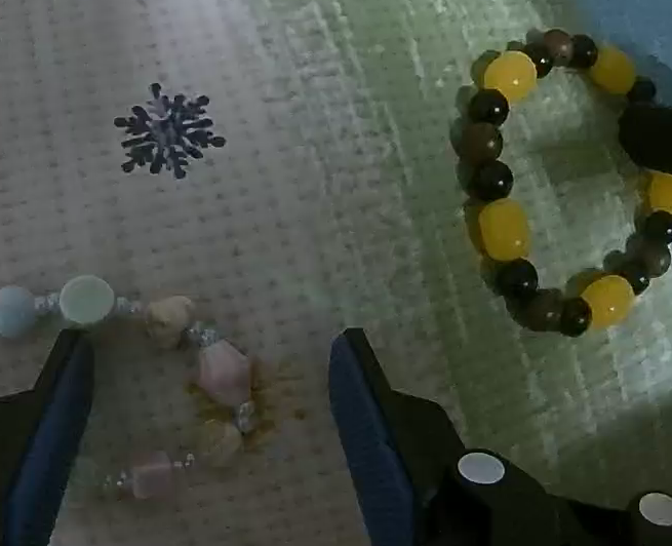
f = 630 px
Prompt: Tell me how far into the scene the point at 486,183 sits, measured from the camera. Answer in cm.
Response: 14.5 cm

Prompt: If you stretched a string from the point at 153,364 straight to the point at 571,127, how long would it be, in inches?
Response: 4.8 in

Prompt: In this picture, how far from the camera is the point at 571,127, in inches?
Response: 6.3 in

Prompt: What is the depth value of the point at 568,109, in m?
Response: 0.161 m

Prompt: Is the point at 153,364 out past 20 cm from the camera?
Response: no

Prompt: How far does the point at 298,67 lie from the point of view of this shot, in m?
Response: 0.140 m

